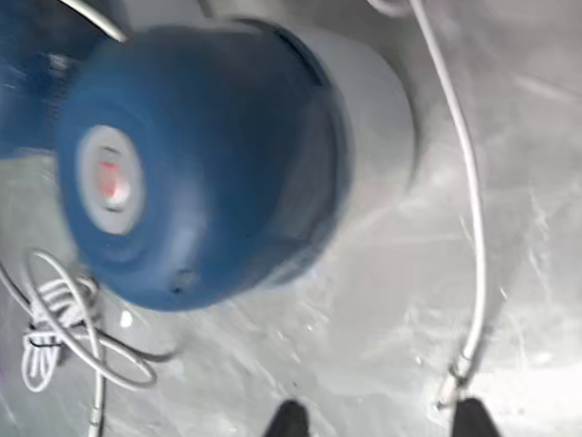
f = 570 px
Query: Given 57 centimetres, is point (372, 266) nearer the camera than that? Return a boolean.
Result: true
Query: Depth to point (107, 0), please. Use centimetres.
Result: I'd estimate 25.0 centimetres.
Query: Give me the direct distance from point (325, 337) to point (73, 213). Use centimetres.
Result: The distance is about 14.2 centimetres.
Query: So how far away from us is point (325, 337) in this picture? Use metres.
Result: Roughly 0.289 metres from the viewpoint.
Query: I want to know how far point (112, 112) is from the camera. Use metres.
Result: About 0.168 metres.
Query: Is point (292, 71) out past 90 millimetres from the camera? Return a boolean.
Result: true
